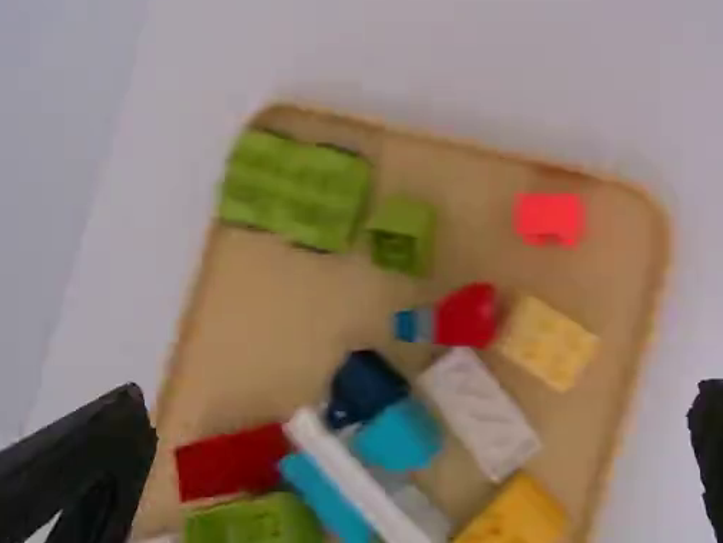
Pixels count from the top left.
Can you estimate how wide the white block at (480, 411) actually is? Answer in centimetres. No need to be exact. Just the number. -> 4
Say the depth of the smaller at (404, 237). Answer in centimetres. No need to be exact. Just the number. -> 30
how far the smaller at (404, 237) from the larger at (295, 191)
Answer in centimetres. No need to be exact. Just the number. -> 7
